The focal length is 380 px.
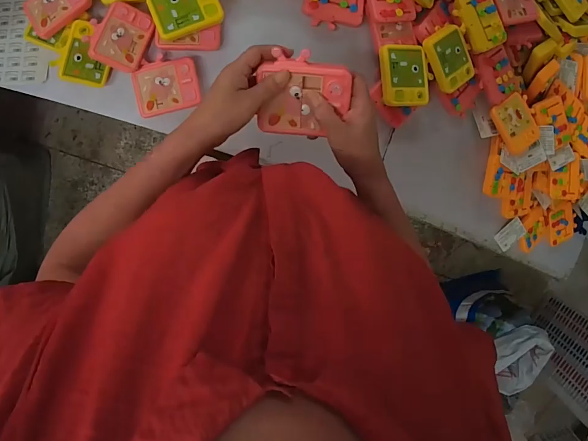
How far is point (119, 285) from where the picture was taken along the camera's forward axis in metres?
0.219

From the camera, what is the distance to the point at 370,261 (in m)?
0.281

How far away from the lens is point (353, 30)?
1.946ft

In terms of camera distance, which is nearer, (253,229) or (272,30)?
(253,229)

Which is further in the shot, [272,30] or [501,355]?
[501,355]

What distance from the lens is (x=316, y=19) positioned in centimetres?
57.7

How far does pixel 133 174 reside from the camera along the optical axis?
344 millimetres

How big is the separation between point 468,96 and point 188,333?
676mm

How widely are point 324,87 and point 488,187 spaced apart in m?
0.472

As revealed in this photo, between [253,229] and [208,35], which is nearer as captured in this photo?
[253,229]

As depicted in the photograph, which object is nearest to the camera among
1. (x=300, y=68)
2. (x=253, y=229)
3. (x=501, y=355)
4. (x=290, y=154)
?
(x=253, y=229)

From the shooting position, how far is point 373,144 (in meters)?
0.414

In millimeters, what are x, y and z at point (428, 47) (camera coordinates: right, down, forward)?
(245, -284, 571)

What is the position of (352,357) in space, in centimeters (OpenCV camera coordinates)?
(3.8, 8.1, 21.6)

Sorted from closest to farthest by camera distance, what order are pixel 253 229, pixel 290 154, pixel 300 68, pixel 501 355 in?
pixel 253 229, pixel 300 68, pixel 290 154, pixel 501 355

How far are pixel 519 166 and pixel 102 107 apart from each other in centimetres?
80.5

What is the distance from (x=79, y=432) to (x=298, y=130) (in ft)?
1.218

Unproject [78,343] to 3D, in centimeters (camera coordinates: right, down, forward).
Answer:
(-12.1, 7.5, 18.6)

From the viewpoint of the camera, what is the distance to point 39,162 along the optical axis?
3.869 ft

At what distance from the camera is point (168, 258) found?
0.233 metres

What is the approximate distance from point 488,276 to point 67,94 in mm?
1749

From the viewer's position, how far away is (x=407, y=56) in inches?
22.86

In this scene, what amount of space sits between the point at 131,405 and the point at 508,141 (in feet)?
2.482
